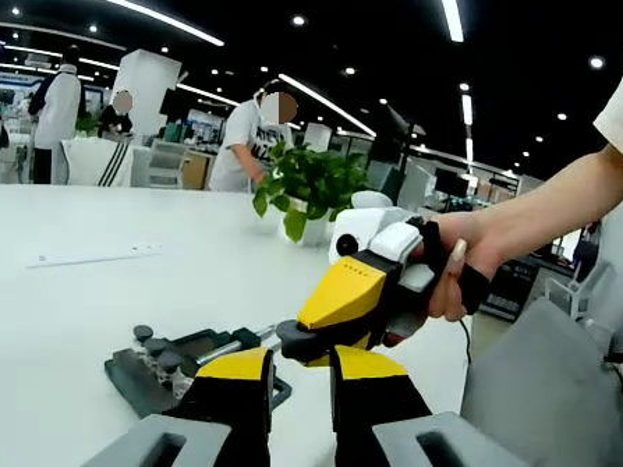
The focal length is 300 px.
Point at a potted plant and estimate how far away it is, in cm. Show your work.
Location: (310, 184)
Endpoints: (301, 240), (316, 150)
Size in pixels = √((316 − 301)² + (240 − 150)²) = 91 px
True size ≈ 24.7 cm
Depth = focal length × true size / size in pixels = 300 × 24.7 / 91 = 81.4 cm
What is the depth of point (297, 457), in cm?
19.5
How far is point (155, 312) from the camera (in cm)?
35.6
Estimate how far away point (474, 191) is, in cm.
493.6
